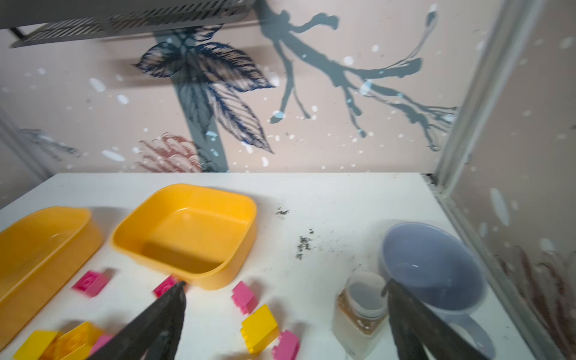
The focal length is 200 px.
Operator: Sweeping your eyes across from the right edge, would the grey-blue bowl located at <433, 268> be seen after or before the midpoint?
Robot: before
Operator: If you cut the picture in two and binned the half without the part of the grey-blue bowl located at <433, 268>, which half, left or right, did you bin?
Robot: left
